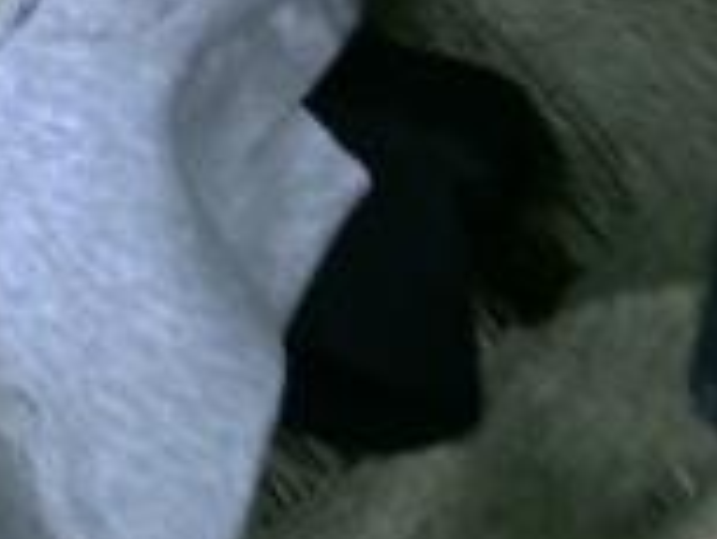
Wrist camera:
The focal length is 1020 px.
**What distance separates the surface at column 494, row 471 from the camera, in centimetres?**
About 18.4 cm

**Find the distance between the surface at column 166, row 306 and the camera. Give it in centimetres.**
About 17.1 cm

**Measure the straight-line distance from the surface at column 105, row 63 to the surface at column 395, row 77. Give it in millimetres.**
About 67 mm

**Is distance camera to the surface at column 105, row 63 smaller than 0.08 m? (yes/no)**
No

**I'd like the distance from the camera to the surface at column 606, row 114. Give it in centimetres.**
About 22.0 cm

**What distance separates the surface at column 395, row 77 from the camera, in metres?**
About 0.218 m

